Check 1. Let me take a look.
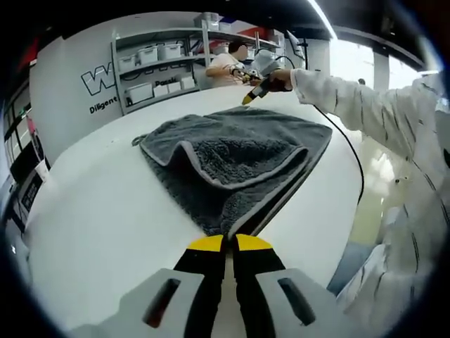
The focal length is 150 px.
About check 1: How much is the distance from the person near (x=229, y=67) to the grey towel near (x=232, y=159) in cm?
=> 157.8 centimetres
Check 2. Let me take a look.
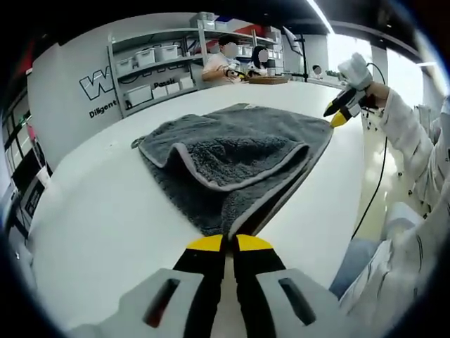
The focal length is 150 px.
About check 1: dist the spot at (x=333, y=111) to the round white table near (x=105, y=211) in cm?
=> 54.2 centimetres
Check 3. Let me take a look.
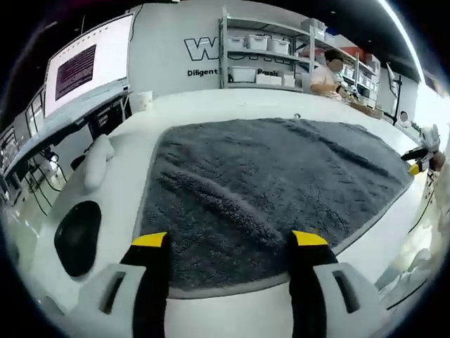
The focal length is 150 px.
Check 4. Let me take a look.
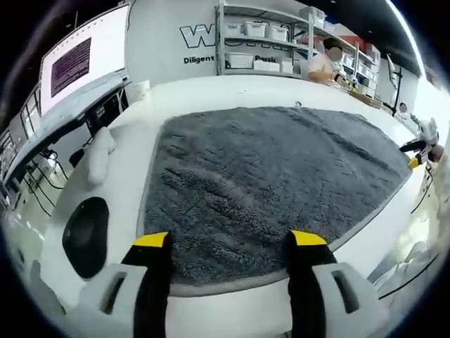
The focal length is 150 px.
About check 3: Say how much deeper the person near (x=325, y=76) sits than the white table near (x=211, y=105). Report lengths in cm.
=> 65.3 centimetres
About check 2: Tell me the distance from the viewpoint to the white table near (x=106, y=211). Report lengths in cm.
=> 16.2 centimetres
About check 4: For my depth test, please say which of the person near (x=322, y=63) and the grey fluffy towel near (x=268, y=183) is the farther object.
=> The person
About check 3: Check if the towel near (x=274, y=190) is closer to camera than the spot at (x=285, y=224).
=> Nope
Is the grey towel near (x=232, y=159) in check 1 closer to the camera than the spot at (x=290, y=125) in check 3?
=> Yep
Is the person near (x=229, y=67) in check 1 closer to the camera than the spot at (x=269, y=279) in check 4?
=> Nope
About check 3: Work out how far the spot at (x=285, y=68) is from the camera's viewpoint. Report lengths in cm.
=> 273.0 centimetres
